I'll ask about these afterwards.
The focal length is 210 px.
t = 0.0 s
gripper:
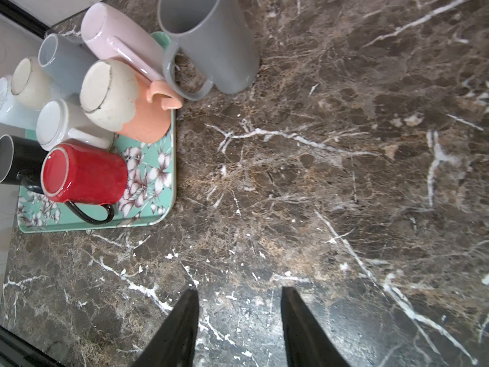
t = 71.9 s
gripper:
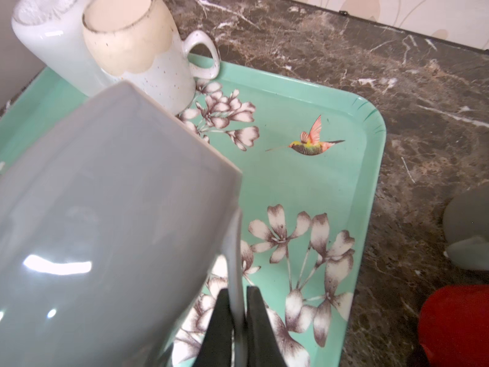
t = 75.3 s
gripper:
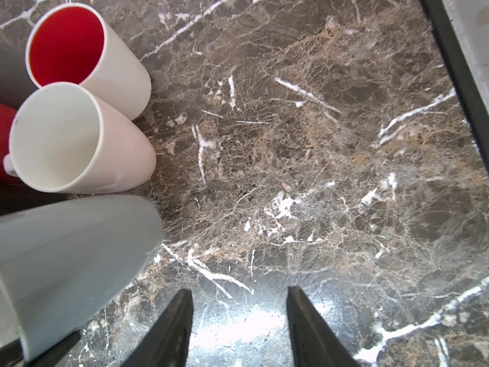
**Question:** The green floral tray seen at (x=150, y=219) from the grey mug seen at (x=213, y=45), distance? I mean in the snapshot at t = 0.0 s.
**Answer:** In the real scene, the green floral tray seen at (x=150, y=219) and the grey mug seen at (x=213, y=45) are separated by 248 millimeters, point to point.

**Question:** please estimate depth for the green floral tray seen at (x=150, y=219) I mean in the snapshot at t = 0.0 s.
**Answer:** In camera coordinates, the green floral tray seen at (x=150, y=219) has a depth of 324 millimeters.

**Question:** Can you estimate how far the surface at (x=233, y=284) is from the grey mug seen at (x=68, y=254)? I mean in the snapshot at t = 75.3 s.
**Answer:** As the crow flies, the grey mug seen at (x=68, y=254) to the surface at (x=233, y=284) is 159 millimeters.

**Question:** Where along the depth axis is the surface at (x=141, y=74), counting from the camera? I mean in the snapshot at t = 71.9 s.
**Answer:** Measured from the camera, the surface at (x=141, y=74) is 195 millimeters away.

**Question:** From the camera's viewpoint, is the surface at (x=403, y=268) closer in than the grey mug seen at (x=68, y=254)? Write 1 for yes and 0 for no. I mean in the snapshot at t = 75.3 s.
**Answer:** 0

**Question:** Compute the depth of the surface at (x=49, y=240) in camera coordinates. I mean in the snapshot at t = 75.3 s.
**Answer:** As far as I can tell, the surface at (x=49, y=240) is 114 millimeters from the camera.

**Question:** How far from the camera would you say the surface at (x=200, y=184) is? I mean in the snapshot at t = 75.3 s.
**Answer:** Along the camera's viewing axis, the surface at (x=200, y=184) is 244 millimeters out.

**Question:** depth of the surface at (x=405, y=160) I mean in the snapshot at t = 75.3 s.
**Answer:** Looking through the camera, the surface at (x=405, y=160) is about 223 millimeters away.

